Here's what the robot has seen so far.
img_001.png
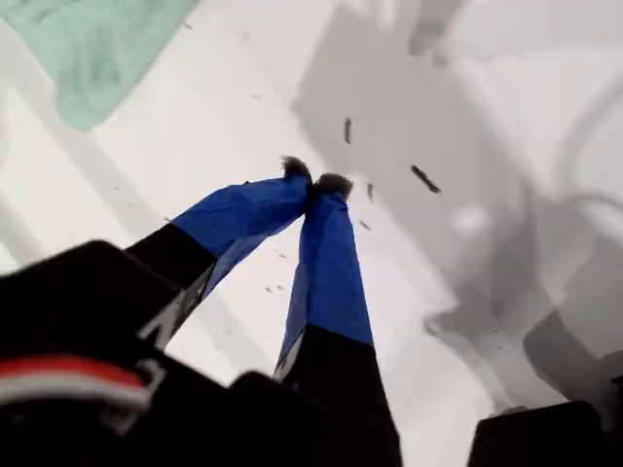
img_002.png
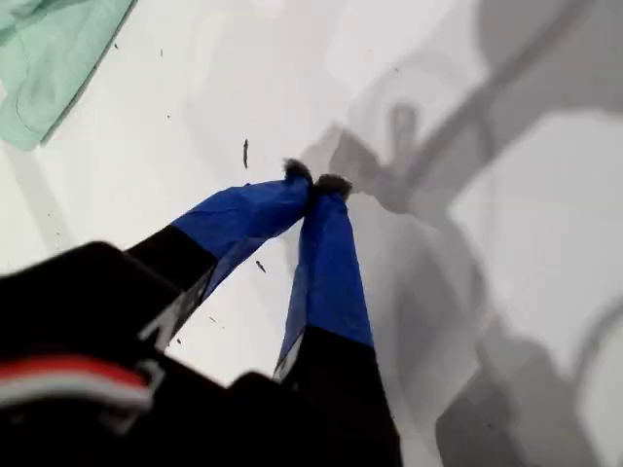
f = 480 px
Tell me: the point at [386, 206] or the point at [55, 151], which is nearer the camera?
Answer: The point at [386, 206].
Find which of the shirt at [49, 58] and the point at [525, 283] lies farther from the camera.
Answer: The shirt at [49, 58].
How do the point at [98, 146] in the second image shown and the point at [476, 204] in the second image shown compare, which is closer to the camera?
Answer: The point at [476, 204] in the second image shown.
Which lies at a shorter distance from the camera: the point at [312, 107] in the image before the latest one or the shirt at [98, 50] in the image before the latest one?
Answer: The point at [312, 107] in the image before the latest one.
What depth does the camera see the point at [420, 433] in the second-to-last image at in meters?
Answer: 0.278 m.
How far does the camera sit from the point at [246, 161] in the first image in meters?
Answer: 0.256 m.
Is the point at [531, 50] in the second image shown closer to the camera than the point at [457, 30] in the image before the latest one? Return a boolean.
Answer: True
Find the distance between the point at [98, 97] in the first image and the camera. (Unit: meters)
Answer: 0.293 m.
